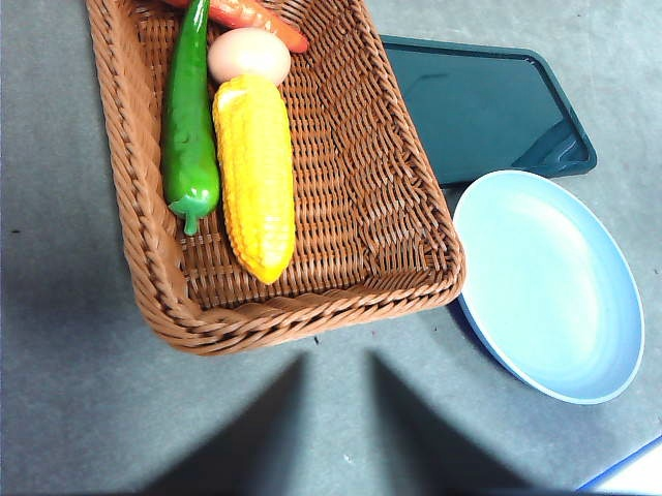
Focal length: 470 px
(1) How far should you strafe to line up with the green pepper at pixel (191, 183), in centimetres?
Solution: It's 8.4cm to the left.
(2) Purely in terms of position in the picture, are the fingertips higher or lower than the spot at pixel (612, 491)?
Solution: In the picture, the fingertips appear higher than the spot at pixel (612, 491).
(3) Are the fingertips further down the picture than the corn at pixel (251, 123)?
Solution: Yes.
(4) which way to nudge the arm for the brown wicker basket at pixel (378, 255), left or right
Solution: Going by the photo, right.
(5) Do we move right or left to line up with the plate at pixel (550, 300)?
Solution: That's right.
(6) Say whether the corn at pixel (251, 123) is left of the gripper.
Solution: Yes.
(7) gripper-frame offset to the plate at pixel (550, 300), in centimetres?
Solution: Move the gripper 18.3cm to the right, 11.4cm down and 26.3cm forward.
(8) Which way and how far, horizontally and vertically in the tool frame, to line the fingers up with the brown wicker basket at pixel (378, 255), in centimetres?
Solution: Shift 2.7cm to the right and 5.2cm down.
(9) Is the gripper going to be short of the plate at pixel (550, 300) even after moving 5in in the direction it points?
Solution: Yes.
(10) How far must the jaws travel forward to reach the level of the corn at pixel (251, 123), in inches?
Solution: 7.7in or so.
